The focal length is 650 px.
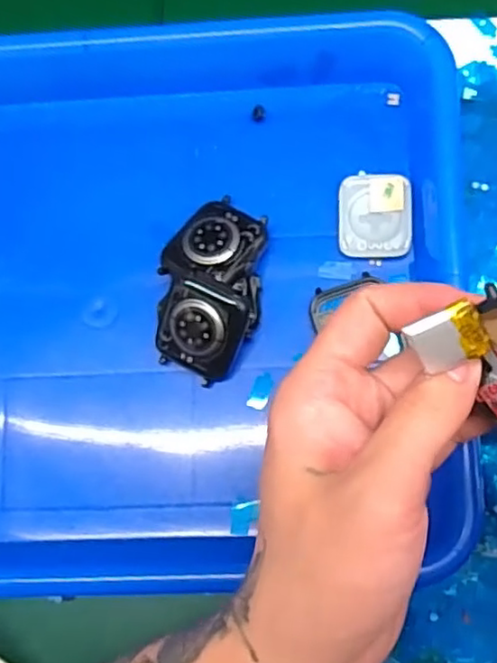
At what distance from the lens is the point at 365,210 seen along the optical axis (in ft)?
0.992

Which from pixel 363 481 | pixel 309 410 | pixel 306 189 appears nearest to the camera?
pixel 363 481

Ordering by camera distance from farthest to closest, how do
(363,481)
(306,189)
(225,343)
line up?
(306,189), (225,343), (363,481)

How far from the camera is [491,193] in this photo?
0.980 feet

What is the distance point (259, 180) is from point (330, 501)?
0.609 feet

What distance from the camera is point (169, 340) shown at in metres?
0.293

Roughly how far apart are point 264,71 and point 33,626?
278 millimetres

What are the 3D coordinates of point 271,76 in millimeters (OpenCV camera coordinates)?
(13, -119, 319)

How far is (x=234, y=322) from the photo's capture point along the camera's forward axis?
28.4 centimetres

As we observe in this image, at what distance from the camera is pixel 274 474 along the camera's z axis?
0.642 ft

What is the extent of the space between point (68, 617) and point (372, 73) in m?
0.294

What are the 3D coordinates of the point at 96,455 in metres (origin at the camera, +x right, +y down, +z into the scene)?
(-0.068, 0.058, 0.304)

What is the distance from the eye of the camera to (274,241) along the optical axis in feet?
1.019

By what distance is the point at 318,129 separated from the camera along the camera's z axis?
32.2cm

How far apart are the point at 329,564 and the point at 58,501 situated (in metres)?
0.167

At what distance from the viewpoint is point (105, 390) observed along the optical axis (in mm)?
309

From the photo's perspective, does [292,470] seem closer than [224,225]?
Yes

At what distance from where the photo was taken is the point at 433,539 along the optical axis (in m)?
0.245

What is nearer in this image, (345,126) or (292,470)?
(292,470)

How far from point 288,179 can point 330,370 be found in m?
0.144

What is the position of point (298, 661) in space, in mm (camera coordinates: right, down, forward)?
(15, 97, 181)

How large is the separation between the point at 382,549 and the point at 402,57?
0.738 ft

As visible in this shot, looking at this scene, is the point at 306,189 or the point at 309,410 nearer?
the point at 309,410
